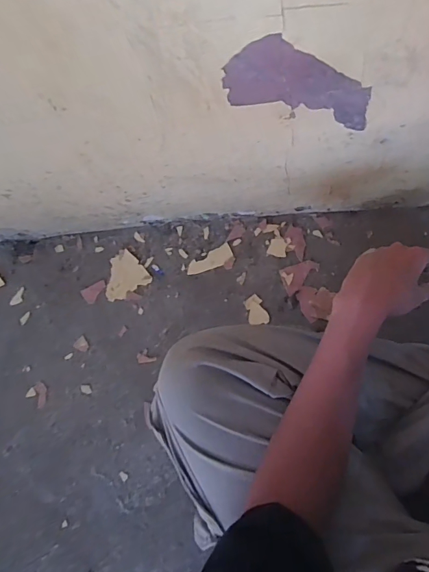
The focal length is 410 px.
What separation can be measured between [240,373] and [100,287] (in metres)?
0.394

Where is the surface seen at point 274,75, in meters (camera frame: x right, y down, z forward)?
(0.059, -0.205, 0.381)

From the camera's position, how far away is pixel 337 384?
0.406m

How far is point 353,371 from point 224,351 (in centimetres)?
14.4

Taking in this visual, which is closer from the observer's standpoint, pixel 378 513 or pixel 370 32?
pixel 370 32

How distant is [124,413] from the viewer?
71.8 centimetres

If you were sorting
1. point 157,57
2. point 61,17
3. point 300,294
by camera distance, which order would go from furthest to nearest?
point 300,294, point 157,57, point 61,17

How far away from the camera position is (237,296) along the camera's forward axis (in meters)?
0.717

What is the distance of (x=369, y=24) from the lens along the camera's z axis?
322mm

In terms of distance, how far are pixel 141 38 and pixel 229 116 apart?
131mm

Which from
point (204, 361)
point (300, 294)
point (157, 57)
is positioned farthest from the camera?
point (300, 294)

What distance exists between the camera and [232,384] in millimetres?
465

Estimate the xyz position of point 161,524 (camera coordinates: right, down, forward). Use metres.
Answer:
(-0.076, 0.360, 0.673)

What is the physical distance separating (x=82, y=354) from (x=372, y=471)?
19.66 inches

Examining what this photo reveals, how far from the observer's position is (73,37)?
0.347m

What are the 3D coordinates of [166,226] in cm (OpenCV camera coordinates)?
(-8.4, -11.1, 75.4)

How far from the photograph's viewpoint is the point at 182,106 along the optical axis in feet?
1.417

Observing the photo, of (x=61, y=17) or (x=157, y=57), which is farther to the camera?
(x=157, y=57)

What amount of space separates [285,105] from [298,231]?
31.3 centimetres

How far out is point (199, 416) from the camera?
0.465 metres

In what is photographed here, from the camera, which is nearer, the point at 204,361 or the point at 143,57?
the point at 143,57

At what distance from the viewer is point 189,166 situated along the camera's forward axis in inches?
21.75

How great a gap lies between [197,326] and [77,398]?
0.232 meters
